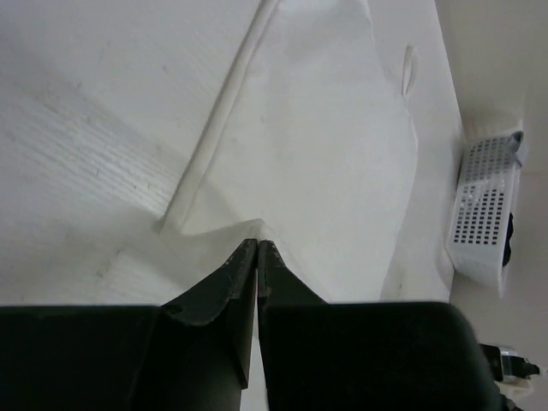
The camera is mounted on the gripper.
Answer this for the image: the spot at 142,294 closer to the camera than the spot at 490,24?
yes
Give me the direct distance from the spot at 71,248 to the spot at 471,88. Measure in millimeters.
786 mm
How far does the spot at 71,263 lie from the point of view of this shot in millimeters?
150 mm
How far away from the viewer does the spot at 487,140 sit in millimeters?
734 mm
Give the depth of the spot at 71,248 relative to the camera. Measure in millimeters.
149 mm
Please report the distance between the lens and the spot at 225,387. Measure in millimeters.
70 mm
